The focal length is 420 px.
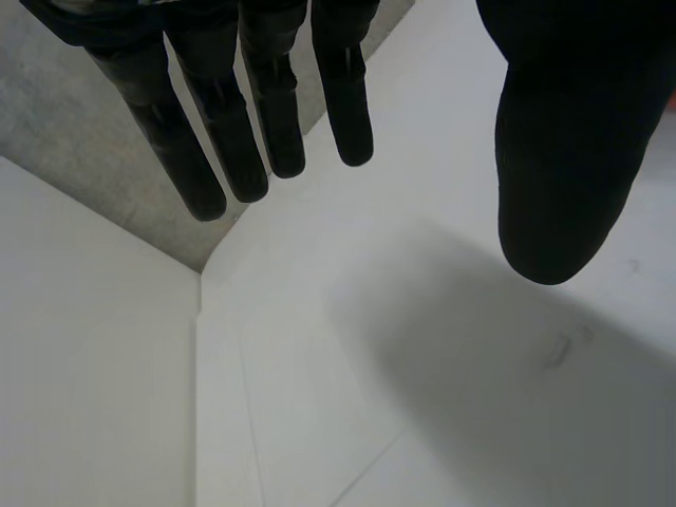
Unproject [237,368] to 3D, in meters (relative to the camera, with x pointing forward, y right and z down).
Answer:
(0.381, -0.094, 0.102)

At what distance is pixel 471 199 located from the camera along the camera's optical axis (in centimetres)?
27.1

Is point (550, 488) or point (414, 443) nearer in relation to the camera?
point (550, 488)

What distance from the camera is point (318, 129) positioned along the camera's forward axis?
63.6 cm

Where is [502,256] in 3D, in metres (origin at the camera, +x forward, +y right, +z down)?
(0.226, 0.089, -0.001)

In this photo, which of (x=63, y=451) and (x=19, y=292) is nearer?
(x=63, y=451)

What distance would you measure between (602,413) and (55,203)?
2.104 ft

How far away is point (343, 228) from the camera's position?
381mm

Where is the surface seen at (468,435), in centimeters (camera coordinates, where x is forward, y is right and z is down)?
(18.3, 5.7, 7.9)

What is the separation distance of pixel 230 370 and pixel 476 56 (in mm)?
370

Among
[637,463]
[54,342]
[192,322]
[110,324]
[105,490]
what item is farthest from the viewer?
[192,322]

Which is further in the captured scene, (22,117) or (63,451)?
(22,117)

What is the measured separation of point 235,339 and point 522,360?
305 mm

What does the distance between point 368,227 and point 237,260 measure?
0.905 ft

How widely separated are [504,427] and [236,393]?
9.69 inches

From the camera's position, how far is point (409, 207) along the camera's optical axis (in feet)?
1.05

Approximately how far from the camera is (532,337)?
186mm

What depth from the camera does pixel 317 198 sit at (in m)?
0.47

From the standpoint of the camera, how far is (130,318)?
18.12 inches

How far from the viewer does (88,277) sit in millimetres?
471

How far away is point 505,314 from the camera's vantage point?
203mm

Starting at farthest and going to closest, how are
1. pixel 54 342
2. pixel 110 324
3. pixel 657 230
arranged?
1. pixel 110 324
2. pixel 54 342
3. pixel 657 230

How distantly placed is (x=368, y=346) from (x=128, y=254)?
1.478 ft
